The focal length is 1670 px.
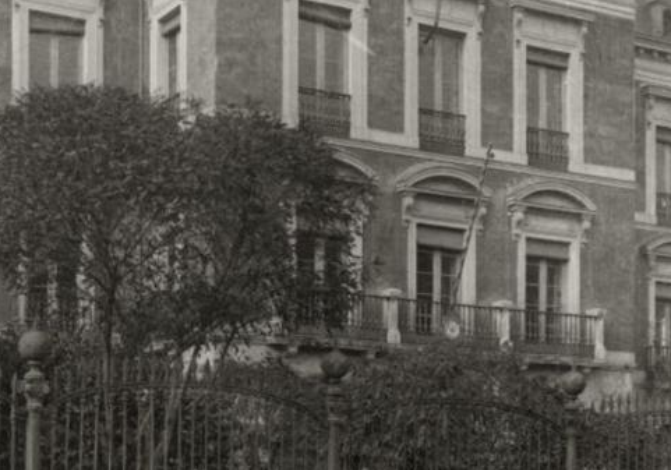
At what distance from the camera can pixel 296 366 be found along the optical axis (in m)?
31.5

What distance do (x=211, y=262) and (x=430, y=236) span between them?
1251cm

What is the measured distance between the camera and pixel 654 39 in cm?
4006

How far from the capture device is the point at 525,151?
35489mm

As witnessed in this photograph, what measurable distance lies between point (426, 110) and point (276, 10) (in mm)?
4219

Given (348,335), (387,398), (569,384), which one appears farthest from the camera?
(348,335)

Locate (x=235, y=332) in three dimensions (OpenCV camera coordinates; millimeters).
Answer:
(-1328, 1295, 22277)

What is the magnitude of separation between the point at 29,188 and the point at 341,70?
11952mm

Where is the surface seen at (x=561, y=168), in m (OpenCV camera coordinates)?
(4.89, -1.45, 36.02)

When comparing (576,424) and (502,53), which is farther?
(502,53)

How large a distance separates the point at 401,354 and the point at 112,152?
528 centimetres

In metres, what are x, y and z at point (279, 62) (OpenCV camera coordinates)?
(-1.05, -3.28, 31.80)

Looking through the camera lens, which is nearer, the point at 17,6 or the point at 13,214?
the point at 13,214

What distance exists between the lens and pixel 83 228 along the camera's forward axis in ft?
72.3

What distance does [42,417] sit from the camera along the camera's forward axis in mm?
12460

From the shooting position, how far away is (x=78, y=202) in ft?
71.9

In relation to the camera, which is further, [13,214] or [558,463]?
[13,214]

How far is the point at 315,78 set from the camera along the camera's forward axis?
32.7 m

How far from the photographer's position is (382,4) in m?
33.6

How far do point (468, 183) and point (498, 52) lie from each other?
2.96 metres

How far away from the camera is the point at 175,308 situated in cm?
2182

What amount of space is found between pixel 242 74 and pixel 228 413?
18.9 metres

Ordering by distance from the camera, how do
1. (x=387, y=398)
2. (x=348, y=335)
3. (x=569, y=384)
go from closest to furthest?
(x=569, y=384) < (x=387, y=398) < (x=348, y=335)
